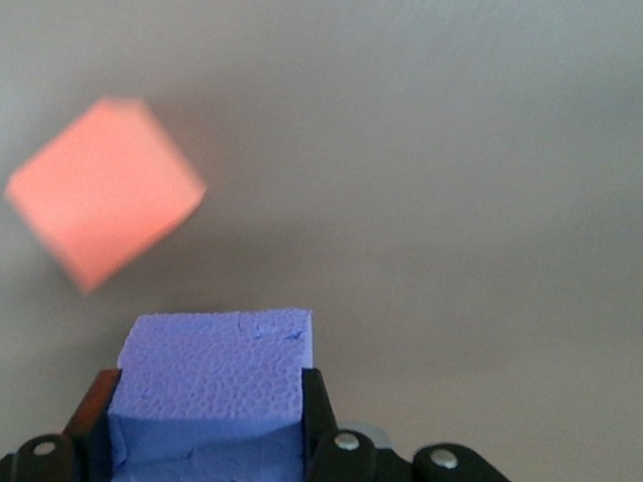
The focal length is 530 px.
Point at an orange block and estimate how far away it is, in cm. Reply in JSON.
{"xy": [112, 183], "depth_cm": 21.9}
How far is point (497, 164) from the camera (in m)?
0.269
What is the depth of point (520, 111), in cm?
26.4
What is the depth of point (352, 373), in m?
0.298
